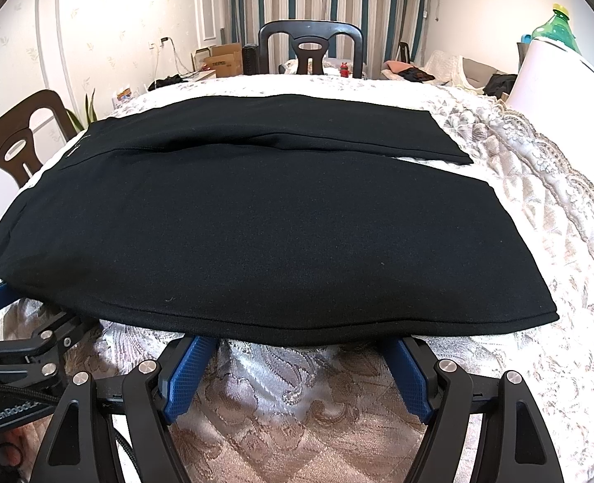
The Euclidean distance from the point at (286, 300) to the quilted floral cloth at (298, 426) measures 6.1 cm.
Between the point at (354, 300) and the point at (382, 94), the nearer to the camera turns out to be the point at (354, 300).
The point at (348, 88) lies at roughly 42.2 cm from the camera.
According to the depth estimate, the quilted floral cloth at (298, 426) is 8.5 cm from the camera.
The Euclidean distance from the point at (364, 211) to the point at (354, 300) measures 7.3 cm.
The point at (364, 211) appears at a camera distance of 17.2 cm.
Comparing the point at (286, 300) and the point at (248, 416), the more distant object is the point at (286, 300).
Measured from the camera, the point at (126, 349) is 10.3 cm away.
